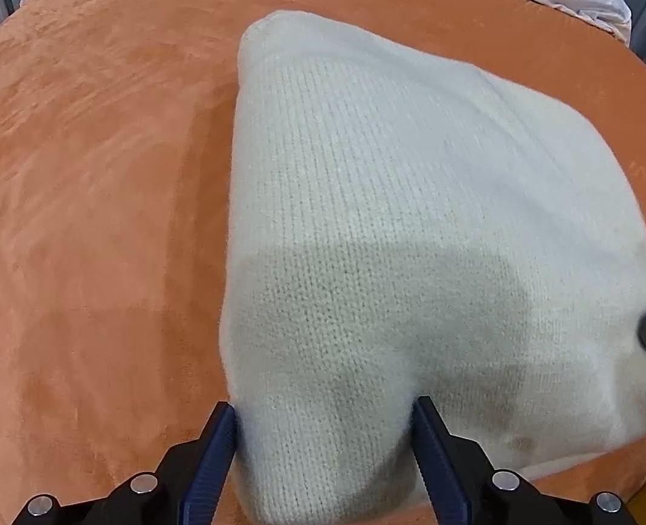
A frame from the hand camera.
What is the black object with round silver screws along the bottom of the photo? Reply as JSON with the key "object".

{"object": "gripper"}

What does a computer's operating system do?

It manages the computer's hardware and lets other programs run.

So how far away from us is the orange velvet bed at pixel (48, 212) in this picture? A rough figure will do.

19 cm

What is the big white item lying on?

A smooth orange cloth

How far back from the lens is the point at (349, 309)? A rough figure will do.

11 cm

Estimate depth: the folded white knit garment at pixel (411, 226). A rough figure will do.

12 cm

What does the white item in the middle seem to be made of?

Knitted yarn

